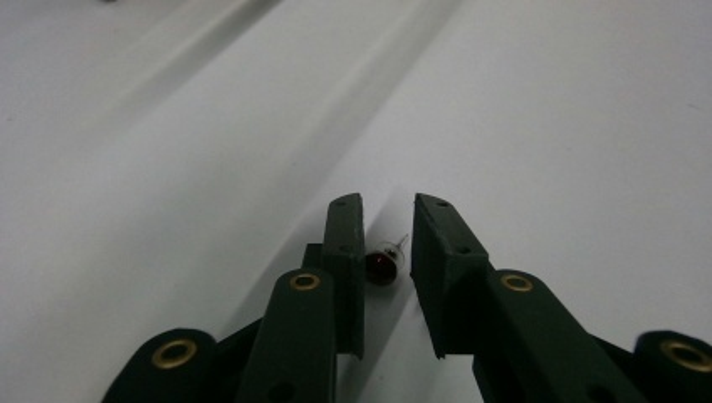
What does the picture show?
A dark gripper's two jaws are open around a tiny clear and dark red object with a thin pointed end, over a creased white surface.

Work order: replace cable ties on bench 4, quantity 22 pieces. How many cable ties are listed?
22 pieces.

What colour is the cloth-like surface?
The surface is white, with greyish shadows.

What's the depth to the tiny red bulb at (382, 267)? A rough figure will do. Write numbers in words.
four inches

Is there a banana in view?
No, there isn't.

